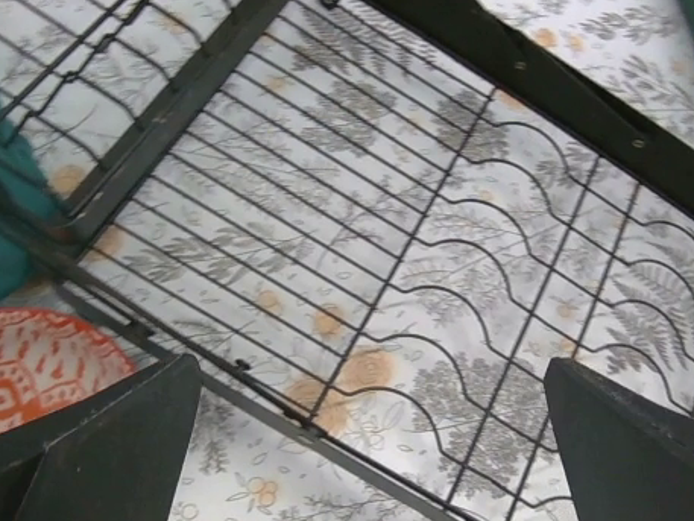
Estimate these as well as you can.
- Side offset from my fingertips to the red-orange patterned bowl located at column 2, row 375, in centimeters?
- For the red-orange patterned bowl located at column 2, row 375: 18.5 centimeters to the left.
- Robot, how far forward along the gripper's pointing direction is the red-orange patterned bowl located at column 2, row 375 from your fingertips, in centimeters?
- About 7.4 centimeters.
